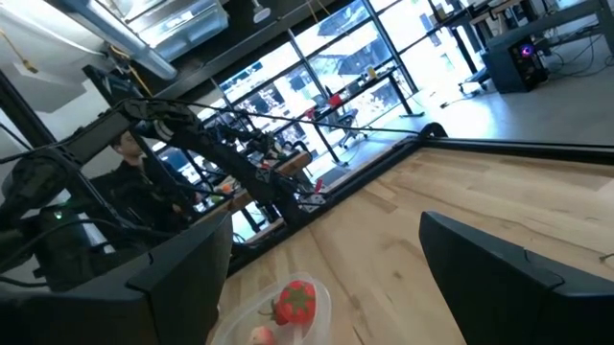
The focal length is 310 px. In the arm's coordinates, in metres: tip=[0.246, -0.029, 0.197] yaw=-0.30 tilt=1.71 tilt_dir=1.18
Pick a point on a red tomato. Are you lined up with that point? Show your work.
Red tomato: at (295, 306)
Going straight down, the gripper lands: below the picture
Error right in the picture ≈ -0.132 m
Error up in the picture ≈ 0.260 m
Picture right, in the arm's axes = (cos(yaw), sin(yaw)) = (cos(-0.30), sin(-0.30)) = (0.955, -0.296)
Picture up, in the arm's axes = (-sin(yaw), cos(yaw)) = (0.296, 0.955)
Move = error right * picture right + error up * picture up = -0.132 * (0.955, -0.296) + 0.260 * (0.296, 0.955) = (-0.049, 0.287) m
New position = tip + move = (0.246, -0.029) + (-0.049, 0.287) = (0.197, 0.258) m
Distance to move = sqrt((-0.049)^2 + 0.287^2) = 0.291 m
Lined up (within 0.02 m)? 0.291 >= 0.02, so no
